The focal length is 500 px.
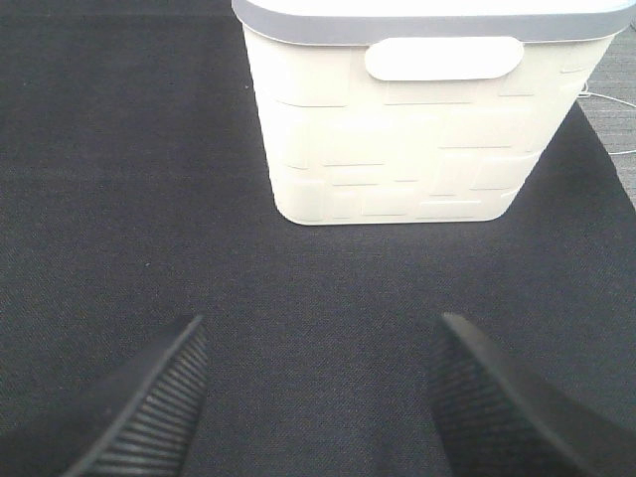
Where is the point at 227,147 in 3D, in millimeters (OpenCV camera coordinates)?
(-93, -75, 506)

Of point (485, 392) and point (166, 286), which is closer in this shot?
point (485, 392)

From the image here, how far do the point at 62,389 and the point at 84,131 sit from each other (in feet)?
0.895

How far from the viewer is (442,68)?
0.943 ft

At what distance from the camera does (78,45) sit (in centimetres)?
61.0

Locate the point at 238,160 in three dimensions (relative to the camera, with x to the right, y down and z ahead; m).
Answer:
(-0.080, -0.061, 0.495)

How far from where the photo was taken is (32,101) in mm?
542

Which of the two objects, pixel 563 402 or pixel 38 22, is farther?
pixel 38 22

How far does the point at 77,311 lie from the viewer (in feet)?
1.273

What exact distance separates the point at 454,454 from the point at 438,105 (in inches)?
9.92

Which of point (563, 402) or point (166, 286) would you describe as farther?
point (166, 286)

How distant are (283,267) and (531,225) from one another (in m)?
0.227

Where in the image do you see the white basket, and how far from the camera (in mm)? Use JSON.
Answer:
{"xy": [397, 139], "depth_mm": 350}

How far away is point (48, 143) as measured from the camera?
50.2cm

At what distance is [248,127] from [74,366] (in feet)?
0.922

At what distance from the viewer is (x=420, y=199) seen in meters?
0.414

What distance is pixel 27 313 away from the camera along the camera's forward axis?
0.386 metres

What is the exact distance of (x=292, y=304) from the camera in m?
0.396
